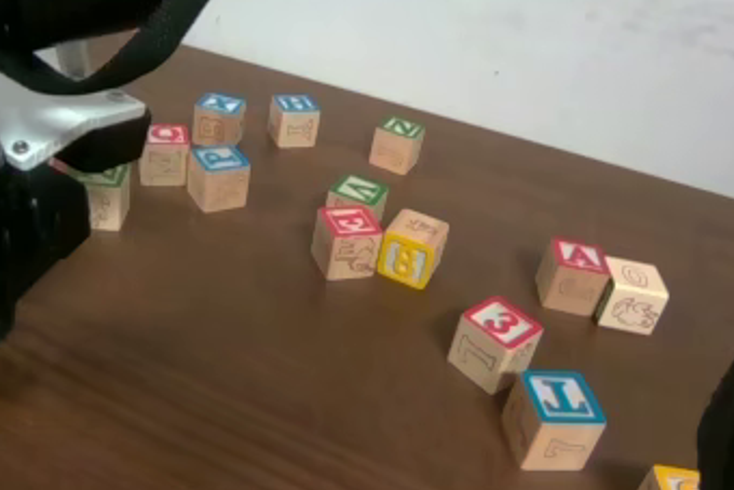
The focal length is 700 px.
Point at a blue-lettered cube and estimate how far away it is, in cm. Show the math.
Position in the image: (219, 171)
Endpoints: (219, 147), (219, 210)
Size in the image = 210 − 147 = 63 px
Physical size ≈ 4.0 cm
Distance from the camera = focal length × physical size ÷ size in the image = 700 × 4.0 ÷ 63 = 44.4 cm
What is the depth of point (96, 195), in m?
0.403
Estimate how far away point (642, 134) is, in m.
0.580
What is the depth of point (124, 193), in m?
0.414
